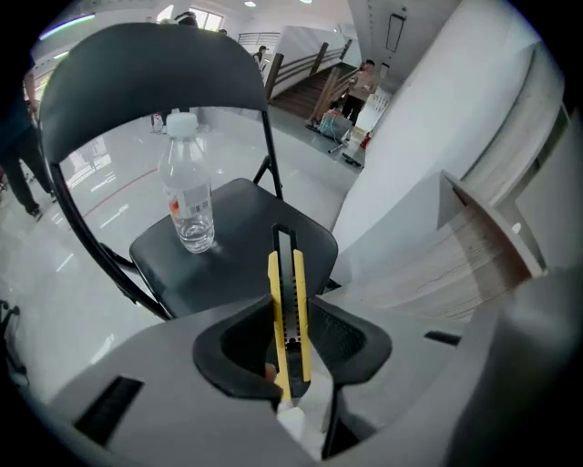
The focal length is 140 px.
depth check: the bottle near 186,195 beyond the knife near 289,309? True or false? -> true
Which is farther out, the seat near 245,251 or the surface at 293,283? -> seat near 245,251
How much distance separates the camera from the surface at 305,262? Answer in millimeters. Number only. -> 302
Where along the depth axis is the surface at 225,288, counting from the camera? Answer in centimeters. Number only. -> 21.5
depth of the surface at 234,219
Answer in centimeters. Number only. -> 31.1
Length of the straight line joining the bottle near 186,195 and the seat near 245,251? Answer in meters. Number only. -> 0.160
